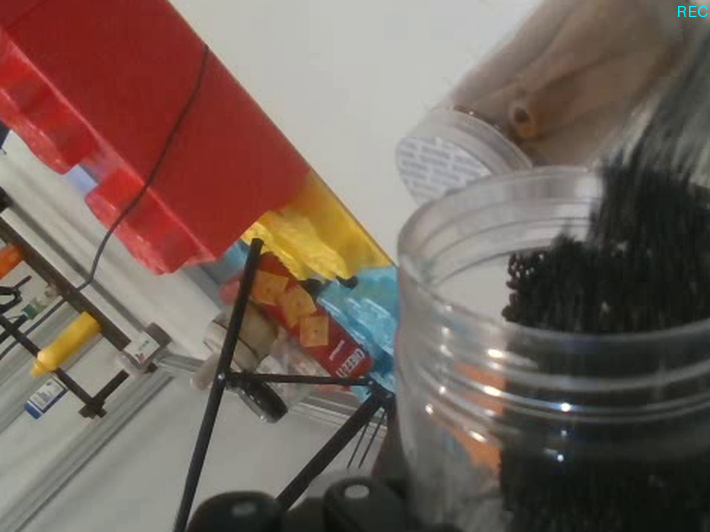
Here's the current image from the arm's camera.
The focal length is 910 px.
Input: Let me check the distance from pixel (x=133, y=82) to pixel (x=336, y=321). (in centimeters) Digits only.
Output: 41.3
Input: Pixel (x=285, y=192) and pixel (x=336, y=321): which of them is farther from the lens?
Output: pixel (x=336, y=321)
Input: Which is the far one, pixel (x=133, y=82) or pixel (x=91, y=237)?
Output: pixel (x=91, y=237)
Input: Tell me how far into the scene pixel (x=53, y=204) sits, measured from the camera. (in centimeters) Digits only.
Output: 172.9
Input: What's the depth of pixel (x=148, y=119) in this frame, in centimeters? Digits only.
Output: 91.2
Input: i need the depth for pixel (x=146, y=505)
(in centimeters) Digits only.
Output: 209.0
